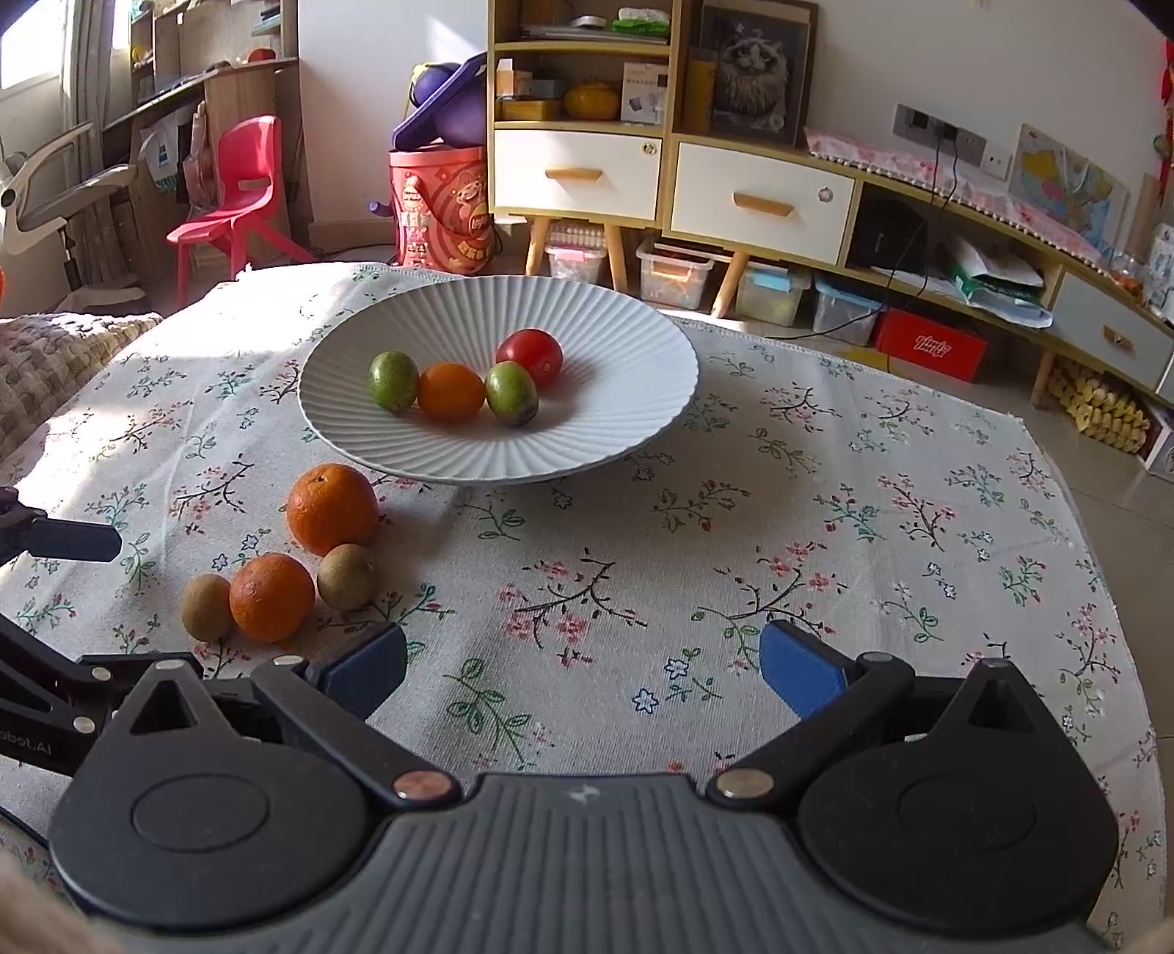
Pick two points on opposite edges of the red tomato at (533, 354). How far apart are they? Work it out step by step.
Real size ≈ 3.6 cm
Edges: (506, 338), (560, 371)
Apparent size = sqrt((560 - 506)^2 + (371 - 338)^2) = 63 px
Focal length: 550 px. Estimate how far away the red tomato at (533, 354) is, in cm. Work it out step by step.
Distance from the camera = focal length * real size / apparent size = 550 * 3.6 / 63 = 31.4 cm
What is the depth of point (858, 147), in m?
0.879
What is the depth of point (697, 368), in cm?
26.9
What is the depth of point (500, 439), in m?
0.273
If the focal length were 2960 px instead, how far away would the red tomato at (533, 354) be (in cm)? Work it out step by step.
Distance from the camera = focal length * real size / apparent size = 2960 * 3.6 / 63 = 169.1 cm
